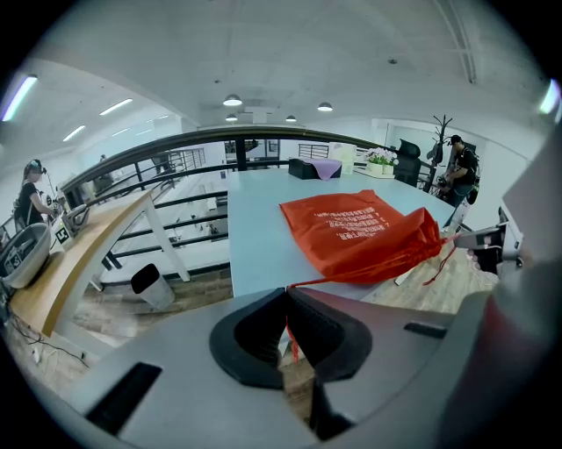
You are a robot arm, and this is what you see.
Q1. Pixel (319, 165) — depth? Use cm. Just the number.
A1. 55.6

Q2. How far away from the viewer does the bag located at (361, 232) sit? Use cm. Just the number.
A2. 20.1

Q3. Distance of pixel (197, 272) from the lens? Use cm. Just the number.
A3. 94.2

